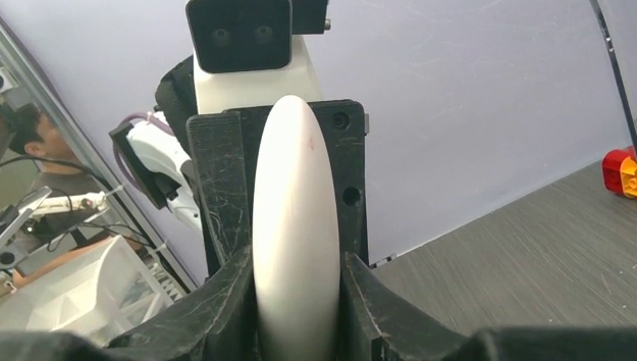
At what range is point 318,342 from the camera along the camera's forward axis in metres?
0.110

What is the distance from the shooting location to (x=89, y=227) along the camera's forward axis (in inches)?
29.16

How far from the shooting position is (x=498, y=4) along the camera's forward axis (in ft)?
2.366

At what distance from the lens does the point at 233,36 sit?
0.187m

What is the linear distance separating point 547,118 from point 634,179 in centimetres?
23.0

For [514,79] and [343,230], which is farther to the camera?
[514,79]

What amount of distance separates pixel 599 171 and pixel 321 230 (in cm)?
74.1

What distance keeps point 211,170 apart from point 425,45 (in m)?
0.637

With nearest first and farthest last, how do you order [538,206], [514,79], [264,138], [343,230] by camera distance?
1. [264,138]
2. [343,230]
3. [538,206]
4. [514,79]

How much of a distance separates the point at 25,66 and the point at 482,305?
2.407 feet

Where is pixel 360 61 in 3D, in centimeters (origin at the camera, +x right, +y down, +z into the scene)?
(6.8, -19.4, 73.8)

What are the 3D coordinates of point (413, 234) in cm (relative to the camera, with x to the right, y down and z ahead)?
(18.1, 10.3, 84.5)

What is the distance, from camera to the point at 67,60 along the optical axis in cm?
67.2

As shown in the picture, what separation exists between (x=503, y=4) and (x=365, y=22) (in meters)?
0.221

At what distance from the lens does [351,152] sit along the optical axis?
185 millimetres

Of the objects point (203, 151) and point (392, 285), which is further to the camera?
point (392, 285)

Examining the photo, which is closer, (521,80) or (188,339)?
(188,339)

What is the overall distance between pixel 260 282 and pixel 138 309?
2.077ft

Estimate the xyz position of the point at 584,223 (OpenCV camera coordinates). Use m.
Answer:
(0.369, 0.061, 0.617)

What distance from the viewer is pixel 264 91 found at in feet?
0.668

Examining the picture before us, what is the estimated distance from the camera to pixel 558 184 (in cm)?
72.8

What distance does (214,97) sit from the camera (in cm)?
20.3

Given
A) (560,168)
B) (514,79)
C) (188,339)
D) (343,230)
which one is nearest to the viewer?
(188,339)
